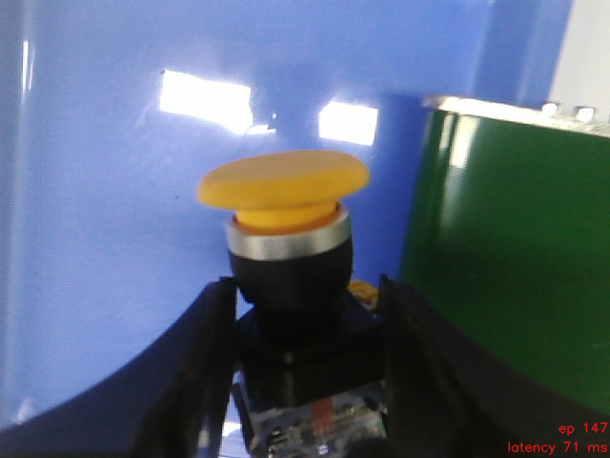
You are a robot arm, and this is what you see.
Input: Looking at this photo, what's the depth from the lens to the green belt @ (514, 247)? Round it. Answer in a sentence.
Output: From the look of it, the green belt @ (514, 247) is 18 centimetres from the camera.
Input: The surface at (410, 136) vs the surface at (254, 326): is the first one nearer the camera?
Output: No
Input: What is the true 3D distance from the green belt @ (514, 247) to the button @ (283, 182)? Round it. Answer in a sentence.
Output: The Euclidean distance from the green belt @ (514, 247) to the button @ (283, 182) measures 12 centimetres.
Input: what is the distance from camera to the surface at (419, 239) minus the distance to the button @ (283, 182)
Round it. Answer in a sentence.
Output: The surface at (419, 239) is more remote from the camera than the button @ (283, 182) by 9 centimetres.
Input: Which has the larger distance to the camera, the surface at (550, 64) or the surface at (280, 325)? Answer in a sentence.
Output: Of the pair the surface at (550, 64) and the surface at (280, 325), the one farther out is the surface at (550, 64).
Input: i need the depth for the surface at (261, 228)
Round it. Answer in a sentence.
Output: The surface at (261, 228) lies at roughly 11 centimetres from the camera.
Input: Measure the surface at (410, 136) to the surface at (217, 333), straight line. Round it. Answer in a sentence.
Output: The direct distance between the surface at (410, 136) and the surface at (217, 333) works out to 17 centimetres.
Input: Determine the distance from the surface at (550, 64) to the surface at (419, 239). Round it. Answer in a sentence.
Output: The estimated distance from the surface at (419, 239) to the surface at (550, 64) is 10 centimetres.
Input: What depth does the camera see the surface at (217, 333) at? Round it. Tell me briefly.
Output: The surface at (217, 333) is at a depth of 10 centimetres.
